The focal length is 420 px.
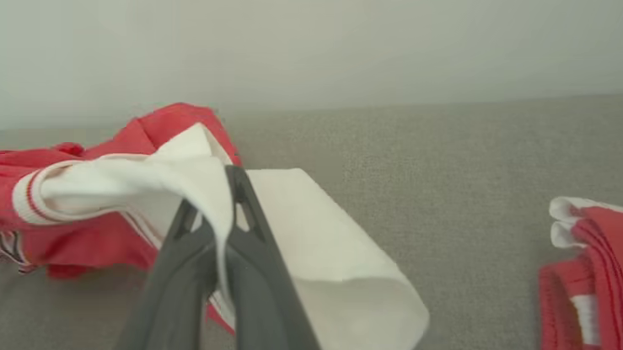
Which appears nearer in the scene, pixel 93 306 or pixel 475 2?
pixel 93 306

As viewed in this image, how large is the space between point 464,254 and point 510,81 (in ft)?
1.12

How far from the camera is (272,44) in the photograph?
1.720ft

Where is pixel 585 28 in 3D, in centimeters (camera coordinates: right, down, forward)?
(29.0, -15.9, 48.4)

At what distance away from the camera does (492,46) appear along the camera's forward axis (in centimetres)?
50.6

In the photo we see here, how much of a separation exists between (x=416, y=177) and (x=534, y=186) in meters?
0.07

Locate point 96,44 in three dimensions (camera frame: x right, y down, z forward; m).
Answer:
(-0.312, -0.190, 0.546)

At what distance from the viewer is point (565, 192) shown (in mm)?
301

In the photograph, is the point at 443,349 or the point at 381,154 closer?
the point at 443,349

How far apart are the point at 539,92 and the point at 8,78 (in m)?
0.78

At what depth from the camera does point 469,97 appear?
55.0cm

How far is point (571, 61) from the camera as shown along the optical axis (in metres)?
0.51

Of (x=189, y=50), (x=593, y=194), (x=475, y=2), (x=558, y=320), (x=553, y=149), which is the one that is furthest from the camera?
(x=189, y=50)

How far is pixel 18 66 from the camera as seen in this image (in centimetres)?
58.6

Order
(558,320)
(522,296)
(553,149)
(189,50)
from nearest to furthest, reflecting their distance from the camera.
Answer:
(558,320)
(522,296)
(553,149)
(189,50)

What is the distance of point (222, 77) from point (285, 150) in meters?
0.26

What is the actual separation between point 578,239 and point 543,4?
1.165ft

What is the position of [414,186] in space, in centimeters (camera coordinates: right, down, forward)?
(7.0, 0.7, 31.3)

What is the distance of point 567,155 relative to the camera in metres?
0.33

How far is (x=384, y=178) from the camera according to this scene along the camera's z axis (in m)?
0.32

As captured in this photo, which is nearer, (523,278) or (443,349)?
(443,349)

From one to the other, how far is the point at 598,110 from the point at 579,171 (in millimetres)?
93

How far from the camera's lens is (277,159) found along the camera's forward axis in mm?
348
